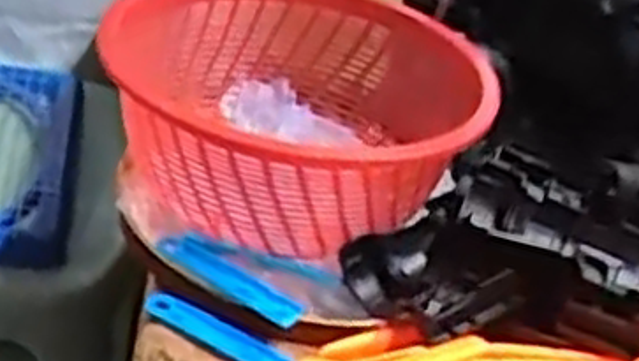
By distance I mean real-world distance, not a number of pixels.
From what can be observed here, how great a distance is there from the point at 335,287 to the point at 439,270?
0.05 m

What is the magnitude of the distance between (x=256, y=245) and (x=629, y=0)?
0.23 meters

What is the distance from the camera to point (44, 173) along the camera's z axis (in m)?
1.05

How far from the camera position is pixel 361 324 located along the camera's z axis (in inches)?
19.27

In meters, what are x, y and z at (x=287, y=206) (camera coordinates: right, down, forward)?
(-0.014, 0.011, 0.492)

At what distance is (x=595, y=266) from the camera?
0.52 m

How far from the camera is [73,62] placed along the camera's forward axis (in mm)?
1258

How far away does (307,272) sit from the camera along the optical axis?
1.673 feet

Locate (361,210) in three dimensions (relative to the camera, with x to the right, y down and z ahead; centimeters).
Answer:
(1.8, 1.3, 50.5)

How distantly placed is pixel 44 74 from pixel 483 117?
2.643ft

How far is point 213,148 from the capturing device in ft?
1.57

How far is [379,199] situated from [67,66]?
2.725 feet

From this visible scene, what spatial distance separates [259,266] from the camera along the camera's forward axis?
50.2 cm

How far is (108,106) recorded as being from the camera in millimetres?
1242

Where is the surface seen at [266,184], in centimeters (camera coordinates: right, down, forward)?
(-2.3, 0.2, 48.2)

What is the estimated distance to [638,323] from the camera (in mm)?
486

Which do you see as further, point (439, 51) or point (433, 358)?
point (439, 51)

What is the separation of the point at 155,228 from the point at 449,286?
142 millimetres

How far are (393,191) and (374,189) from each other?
0.01m

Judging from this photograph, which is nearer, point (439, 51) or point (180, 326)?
point (180, 326)

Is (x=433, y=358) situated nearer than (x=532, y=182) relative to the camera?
Yes
